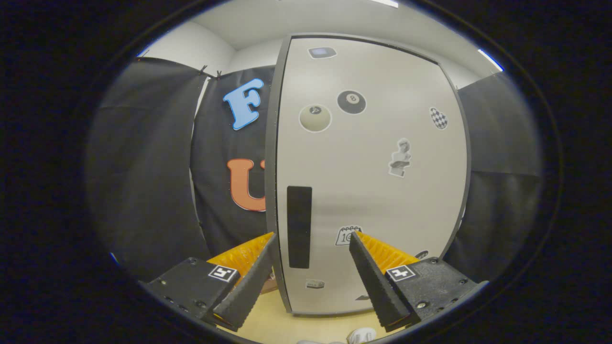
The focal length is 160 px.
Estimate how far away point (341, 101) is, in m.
0.196
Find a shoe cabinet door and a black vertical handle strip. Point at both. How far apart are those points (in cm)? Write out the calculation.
Shoe cabinet door: pixel (368, 181), depth ≈ 20.7 cm
Black vertical handle strip: pixel (299, 227), depth ≈ 21.4 cm
Gap in the image plane ≈ 12.3 cm
Depth gap = 21.4 − 20.7 = 0.7 cm
Straight-line distance = √(gap in the image plane² + depth gap²) = √(12.3² + 0.7²) = 12.3 cm
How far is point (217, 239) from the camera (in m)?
0.837
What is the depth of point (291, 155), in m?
0.205
